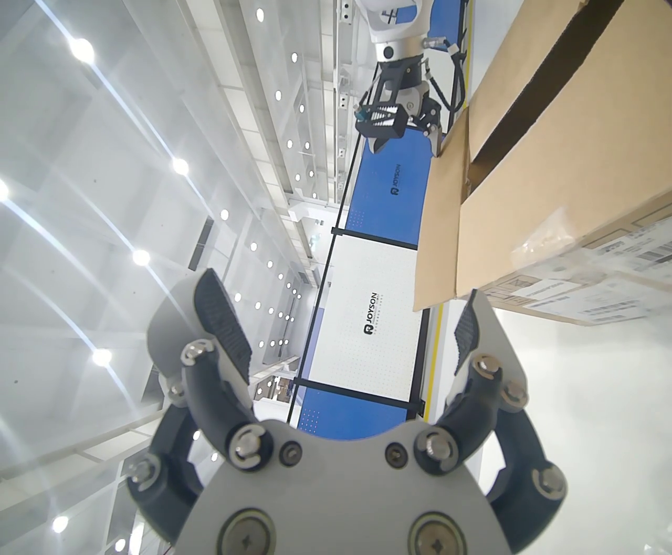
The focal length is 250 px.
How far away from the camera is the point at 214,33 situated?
5714 millimetres

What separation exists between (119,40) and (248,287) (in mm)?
7832

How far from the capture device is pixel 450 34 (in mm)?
3148

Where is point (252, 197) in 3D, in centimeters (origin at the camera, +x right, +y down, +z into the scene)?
(-360.3, -317.0, 984.0)

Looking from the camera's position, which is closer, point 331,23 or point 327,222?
point 331,23

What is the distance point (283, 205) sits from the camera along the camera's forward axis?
1089.3 cm

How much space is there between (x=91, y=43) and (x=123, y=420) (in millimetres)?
9360

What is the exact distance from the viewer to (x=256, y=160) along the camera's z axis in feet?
30.223

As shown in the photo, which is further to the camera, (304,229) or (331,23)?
(304,229)

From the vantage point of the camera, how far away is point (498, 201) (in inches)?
9.17

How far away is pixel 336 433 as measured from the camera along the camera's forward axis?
6.956 ft

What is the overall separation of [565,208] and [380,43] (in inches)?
13.13

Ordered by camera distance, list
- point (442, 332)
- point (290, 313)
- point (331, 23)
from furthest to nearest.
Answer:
1. point (290, 313)
2. point (331, 23)
3. point (442, 332)

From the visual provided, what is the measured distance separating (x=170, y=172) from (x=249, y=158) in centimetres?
316.4

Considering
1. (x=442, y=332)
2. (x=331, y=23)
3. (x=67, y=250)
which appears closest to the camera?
(x=442, y=332)

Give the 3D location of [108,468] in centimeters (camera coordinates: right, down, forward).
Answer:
(-597.2, 483.8, 580.0)

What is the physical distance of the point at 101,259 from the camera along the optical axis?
562.9 cm

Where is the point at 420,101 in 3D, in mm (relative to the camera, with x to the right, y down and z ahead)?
(117, -268, 373)

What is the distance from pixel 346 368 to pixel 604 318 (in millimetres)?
2167

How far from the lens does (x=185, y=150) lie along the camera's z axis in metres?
6.696

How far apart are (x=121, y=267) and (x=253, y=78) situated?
6.419 m

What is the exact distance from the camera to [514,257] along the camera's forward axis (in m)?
0.195

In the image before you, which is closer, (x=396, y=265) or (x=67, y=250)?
(x=396, y=265)
